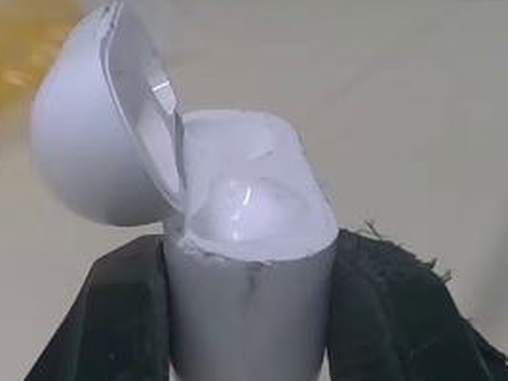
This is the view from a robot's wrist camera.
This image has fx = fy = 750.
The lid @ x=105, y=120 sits 8.1 centimeters from the camera.
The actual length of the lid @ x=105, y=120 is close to 2.6 centimeters.
